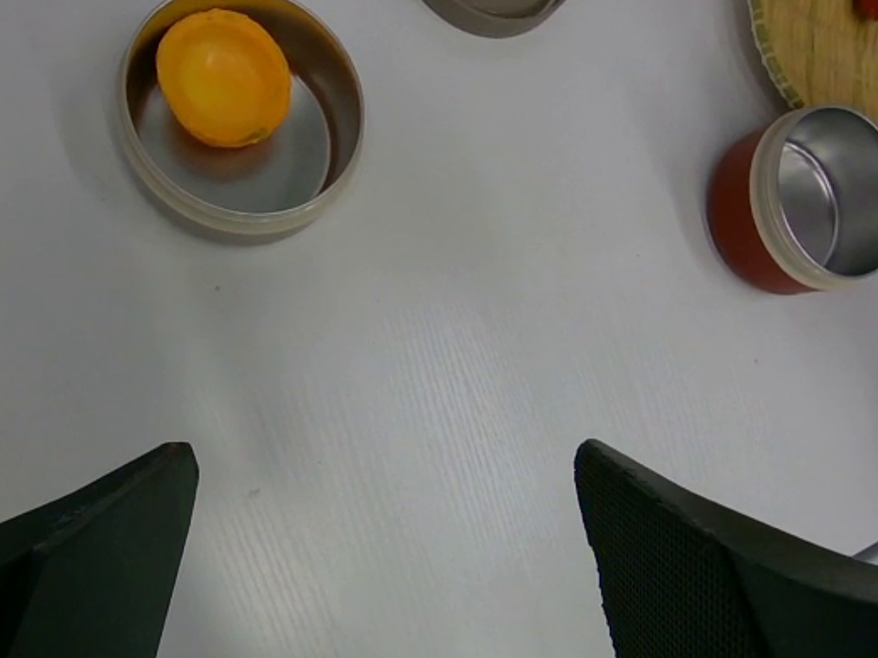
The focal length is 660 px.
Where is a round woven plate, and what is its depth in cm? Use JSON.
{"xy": [826, 56], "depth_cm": 46.5}
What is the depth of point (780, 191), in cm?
44.1
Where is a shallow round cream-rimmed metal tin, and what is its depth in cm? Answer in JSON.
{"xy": [255, 194], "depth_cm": 34.4}
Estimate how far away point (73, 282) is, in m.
0.320
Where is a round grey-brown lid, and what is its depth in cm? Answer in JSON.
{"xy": [495, 2], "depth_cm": 38.9}
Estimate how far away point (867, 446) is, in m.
0.468
